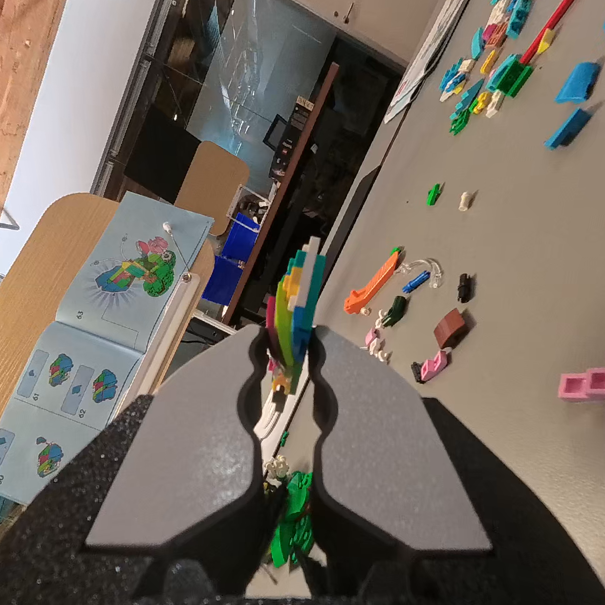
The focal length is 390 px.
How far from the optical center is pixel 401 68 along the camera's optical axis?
3.988 meters

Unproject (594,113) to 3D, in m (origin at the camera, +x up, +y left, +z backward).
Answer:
(0.076, -0.121, -0.185)

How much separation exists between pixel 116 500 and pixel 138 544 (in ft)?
0.034

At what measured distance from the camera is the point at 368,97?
4.082m

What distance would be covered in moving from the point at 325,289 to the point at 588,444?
44.6cm

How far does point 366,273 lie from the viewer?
1.291 ft

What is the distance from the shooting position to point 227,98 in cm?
392.7

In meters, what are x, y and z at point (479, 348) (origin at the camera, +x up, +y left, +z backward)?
(-0.022, -0.077, -0.176)

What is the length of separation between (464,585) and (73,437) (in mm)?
451

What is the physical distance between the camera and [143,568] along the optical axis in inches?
2.12

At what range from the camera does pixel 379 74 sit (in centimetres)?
407.3

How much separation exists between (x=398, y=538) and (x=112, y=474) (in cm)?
5.3

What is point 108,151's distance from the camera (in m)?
3.764

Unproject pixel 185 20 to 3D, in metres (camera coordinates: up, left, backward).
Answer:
(2.430, 1.045, -3.833)

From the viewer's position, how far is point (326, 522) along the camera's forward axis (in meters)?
0.067

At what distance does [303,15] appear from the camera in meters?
3.933
